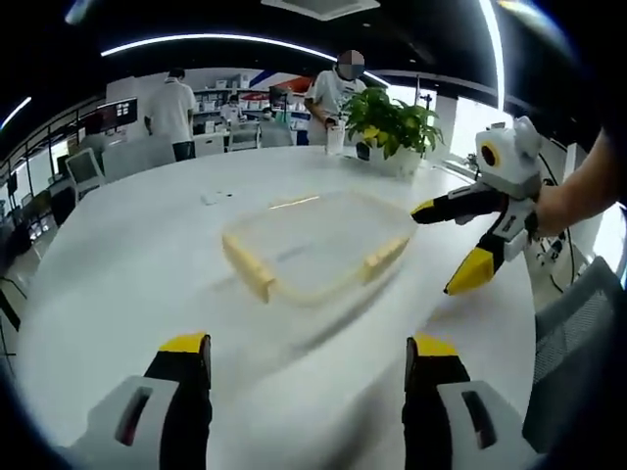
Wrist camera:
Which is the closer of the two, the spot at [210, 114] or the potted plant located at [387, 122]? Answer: the potted plant located at [387, 122]
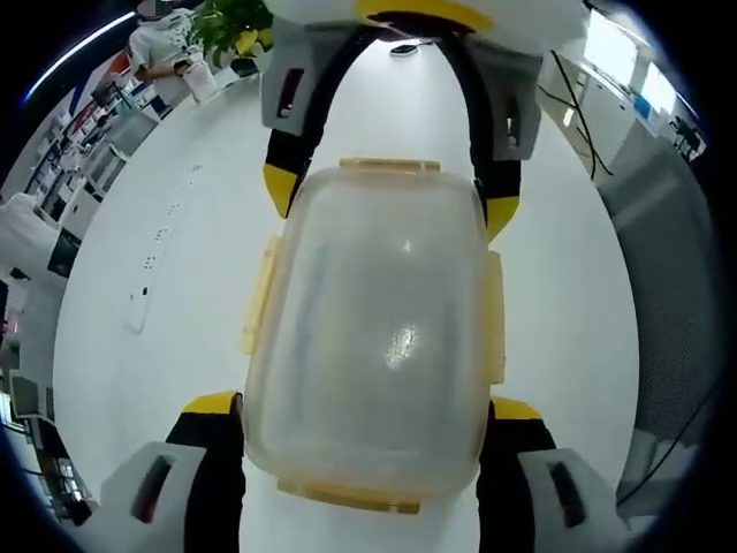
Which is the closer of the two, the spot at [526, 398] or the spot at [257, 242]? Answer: the spot at [526, 398]
